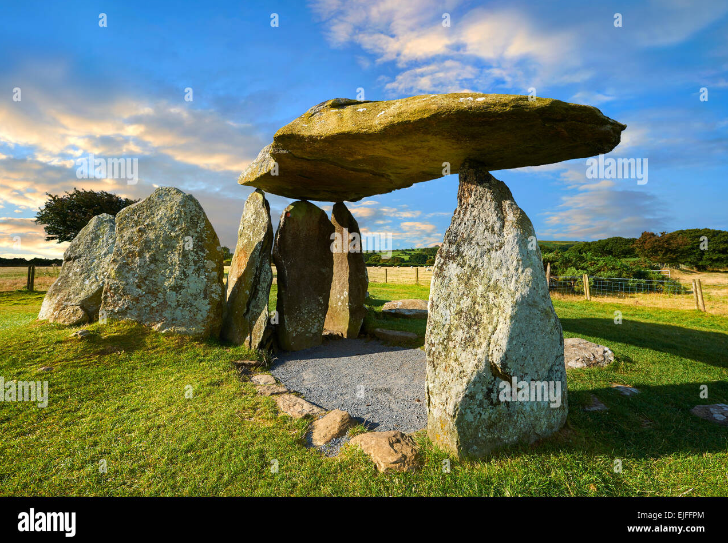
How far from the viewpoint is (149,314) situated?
24.9 ft

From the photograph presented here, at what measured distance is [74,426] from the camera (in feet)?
16.0

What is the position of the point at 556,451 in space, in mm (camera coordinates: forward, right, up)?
(4128, 2148, -2011)

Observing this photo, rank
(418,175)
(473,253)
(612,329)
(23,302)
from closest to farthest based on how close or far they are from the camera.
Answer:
1. (473,253)
2. (418,175)
3. (612,329)
4. (23,302)

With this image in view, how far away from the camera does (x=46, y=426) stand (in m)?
4.86

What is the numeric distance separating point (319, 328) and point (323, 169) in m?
3.81

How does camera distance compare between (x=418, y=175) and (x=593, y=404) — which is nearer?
(x=593, y=404)

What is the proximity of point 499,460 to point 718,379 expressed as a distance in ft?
20.5

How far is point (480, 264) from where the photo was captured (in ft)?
14.6

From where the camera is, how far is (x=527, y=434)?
4.22 metres

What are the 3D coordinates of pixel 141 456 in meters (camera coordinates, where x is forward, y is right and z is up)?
(4.21, -2.55, -2.13)

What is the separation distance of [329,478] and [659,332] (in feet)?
39.5

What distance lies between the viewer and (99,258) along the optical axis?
352 inches

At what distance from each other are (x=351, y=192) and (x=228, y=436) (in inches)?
230

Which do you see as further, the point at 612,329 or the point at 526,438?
the point at 612,329

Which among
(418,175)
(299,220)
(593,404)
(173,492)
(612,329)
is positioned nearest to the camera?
(173,492)

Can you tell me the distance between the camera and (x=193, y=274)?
7.73 meters

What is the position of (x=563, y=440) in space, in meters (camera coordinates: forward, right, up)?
(4.34, 2.34, -1.98)

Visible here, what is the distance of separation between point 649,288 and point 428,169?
17.7m

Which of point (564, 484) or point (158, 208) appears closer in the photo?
point (564, 484)

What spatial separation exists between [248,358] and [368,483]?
4440 millimetres

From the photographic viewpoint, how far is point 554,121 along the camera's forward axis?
4.02 metres

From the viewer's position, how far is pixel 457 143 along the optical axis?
471 cm
